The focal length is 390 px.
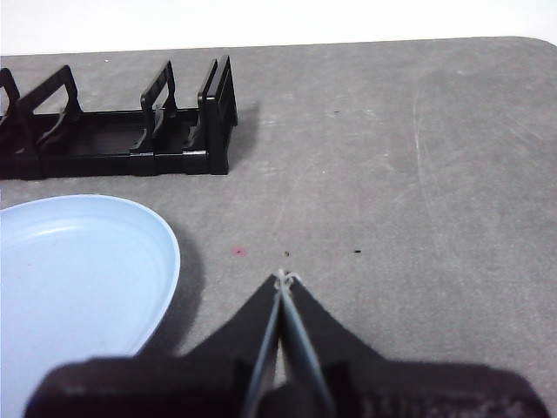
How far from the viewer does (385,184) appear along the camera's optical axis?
0.360m

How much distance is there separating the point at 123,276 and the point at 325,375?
0.807 ft

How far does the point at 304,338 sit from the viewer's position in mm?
87

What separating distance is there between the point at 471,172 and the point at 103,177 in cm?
35.4

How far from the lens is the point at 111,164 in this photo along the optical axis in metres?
0.382

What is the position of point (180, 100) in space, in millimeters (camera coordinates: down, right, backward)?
(-145, -142, -534)

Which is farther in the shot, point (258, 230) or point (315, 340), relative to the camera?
point (258, 230)

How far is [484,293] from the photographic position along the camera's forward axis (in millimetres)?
259

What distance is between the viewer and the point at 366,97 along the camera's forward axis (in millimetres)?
514

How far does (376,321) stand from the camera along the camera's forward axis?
0.244 m

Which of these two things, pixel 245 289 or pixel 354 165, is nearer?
pixel 245 289

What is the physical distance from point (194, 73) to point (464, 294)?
511 millimetres

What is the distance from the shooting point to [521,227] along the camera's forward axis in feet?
1.004

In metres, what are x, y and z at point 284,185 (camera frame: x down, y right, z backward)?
(-0.021, -0.001, -0.366)

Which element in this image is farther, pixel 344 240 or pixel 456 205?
pixel 456 205

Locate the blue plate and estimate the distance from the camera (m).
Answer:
(74, 279), 0.282 m

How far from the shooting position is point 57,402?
5.2 cm

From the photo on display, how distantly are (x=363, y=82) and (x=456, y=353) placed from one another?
0.422m
